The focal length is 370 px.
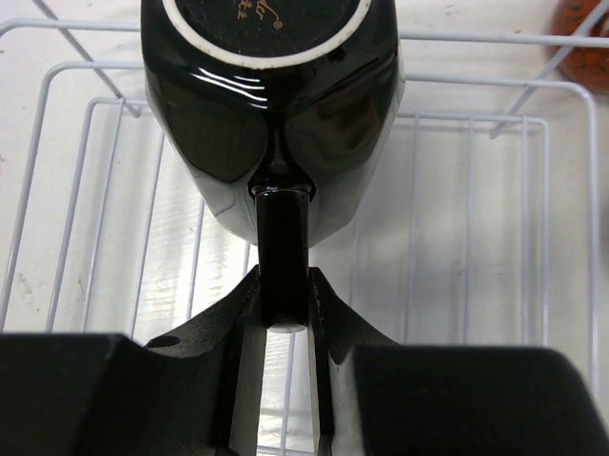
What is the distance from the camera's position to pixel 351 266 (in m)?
0.227

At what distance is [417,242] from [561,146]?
106 mm

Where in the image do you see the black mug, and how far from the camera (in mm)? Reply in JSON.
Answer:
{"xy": [271, 105], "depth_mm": 81}

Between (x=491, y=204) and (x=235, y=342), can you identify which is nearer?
(x=235, y=342)

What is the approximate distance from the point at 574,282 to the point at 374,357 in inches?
9.34

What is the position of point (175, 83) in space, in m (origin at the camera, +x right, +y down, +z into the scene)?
(-0.028, -0.032, 0.081)

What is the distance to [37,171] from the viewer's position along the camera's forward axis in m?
0.252

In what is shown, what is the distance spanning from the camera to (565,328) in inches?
8.35

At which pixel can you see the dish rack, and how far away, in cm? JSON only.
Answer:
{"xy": [476, 124], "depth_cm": 23.2}

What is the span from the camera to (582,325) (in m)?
0.211

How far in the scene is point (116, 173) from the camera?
24.7 cm

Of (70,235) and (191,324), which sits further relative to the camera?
(70,235)

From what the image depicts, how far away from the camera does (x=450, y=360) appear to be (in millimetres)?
33

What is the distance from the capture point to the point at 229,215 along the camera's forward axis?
0.126m

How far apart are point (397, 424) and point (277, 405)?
8.7cm

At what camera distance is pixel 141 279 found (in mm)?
235

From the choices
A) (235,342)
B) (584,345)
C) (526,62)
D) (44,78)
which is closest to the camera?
(235,342)

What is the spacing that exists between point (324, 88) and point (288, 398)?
0.202ft

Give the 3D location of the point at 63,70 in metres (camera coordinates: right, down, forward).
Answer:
(-0.169, -0.113, 0.259)
